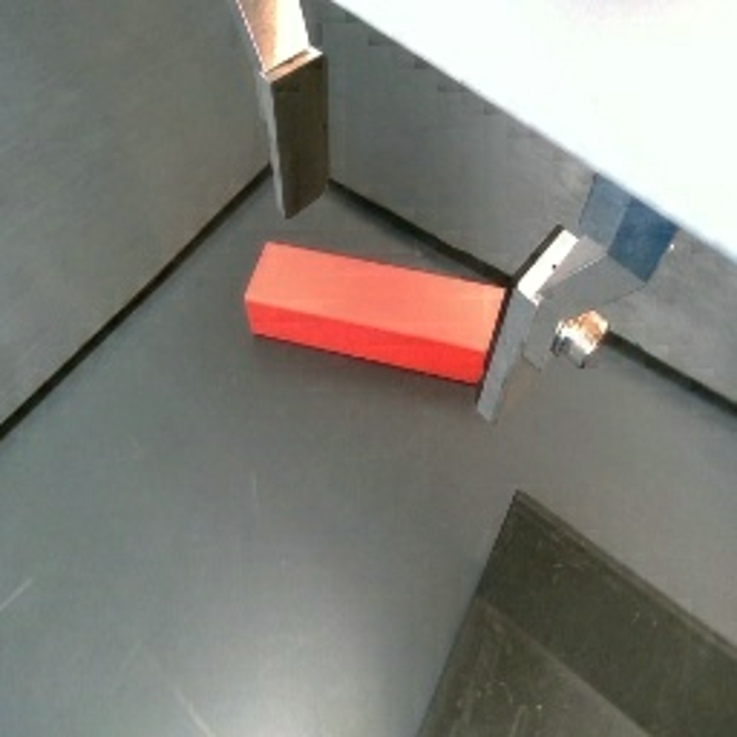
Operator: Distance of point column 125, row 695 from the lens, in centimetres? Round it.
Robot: Roughly 19 centimetres
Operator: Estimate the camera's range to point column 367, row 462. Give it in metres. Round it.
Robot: Roughly 0.24 metres
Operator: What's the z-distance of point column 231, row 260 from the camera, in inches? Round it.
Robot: Roughly 12 inches
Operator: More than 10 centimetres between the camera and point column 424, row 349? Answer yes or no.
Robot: Yes
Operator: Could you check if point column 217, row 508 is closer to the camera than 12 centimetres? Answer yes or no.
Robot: No
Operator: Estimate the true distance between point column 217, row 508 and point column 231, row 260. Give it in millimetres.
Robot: Roughly 140 millimetres
